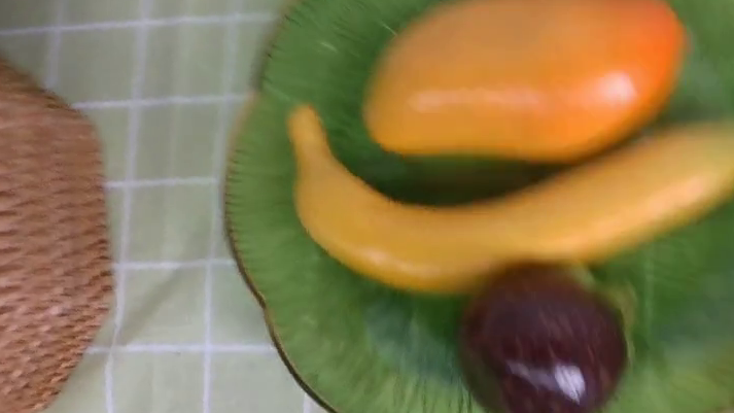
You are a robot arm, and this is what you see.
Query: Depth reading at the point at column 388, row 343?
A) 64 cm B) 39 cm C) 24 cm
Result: B)
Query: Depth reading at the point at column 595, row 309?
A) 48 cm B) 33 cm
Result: B)
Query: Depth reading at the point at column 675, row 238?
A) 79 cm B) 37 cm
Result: B)
